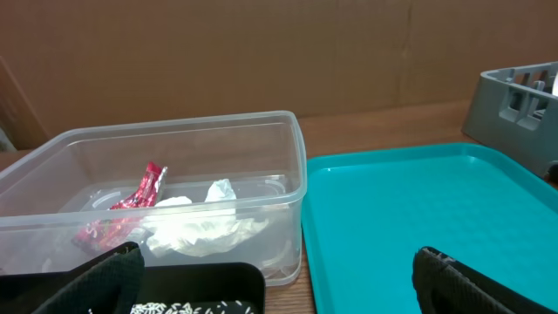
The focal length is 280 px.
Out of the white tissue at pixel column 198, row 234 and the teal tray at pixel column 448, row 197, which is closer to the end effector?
white tissue
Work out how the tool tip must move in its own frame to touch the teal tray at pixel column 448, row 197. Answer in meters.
right: 0.215; down: 0.130; forward: 0.229
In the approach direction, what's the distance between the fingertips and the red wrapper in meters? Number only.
0.112
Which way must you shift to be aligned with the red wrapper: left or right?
left
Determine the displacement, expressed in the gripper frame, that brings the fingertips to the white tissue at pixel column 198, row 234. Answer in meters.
left: 0.070; down: 0.094; forward: 0.119
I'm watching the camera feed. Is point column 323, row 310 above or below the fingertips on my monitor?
below
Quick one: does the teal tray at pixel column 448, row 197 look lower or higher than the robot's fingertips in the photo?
higher
